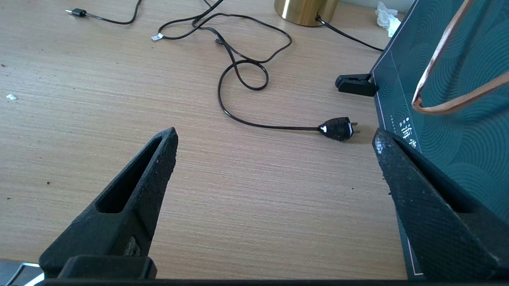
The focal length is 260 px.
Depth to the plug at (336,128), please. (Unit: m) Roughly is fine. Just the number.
0.37

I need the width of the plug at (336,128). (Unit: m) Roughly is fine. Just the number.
0.03

